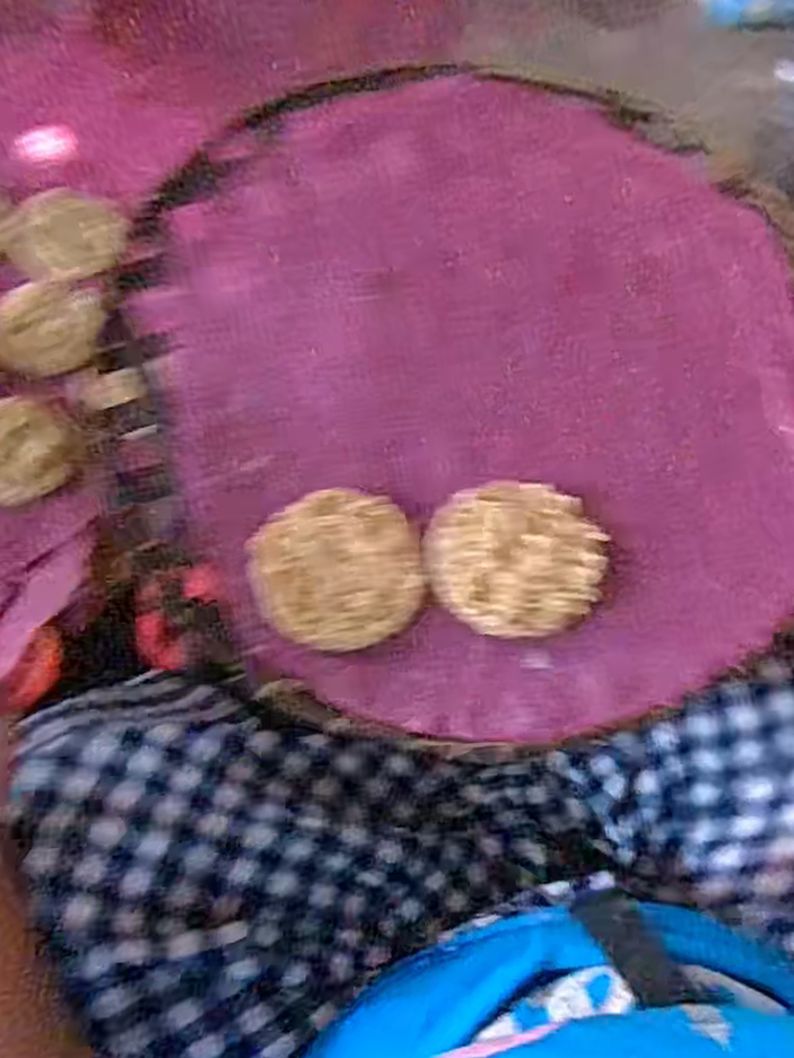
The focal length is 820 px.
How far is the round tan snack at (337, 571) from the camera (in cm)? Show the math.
Opposite edges: (247, 575), (426, 575)
Actual span ≈ 8.4 cm
Span in the image = 426 - 247 = 179 px
Distance from the camera = focal length * actual span / span in the image = 820 * 8.4 / 179 = 38.5 cm
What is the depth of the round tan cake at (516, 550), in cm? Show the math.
Opposite edges: (423, 560), (609, 560)
Actual span ≈ 8.8 cm
Span in the image = 609 - 423 = 186 px
Distance from the camera = focal length * actual span / span in the image = 820 * 8.8 / 186 = 38.8 cm
